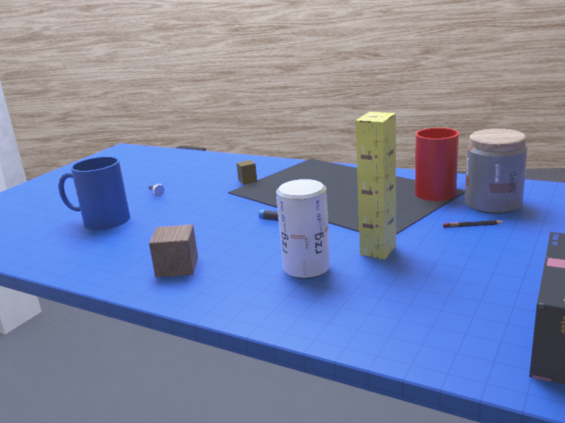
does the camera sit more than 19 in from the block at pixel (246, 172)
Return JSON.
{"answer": true}
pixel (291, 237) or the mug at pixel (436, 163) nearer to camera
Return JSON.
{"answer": "pixel (291, 237)"}
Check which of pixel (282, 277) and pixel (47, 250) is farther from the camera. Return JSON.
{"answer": "pixel (47, 250)"}
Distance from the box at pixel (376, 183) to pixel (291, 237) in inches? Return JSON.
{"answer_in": 5.3}
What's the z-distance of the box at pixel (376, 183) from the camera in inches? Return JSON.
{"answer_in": 31.1}
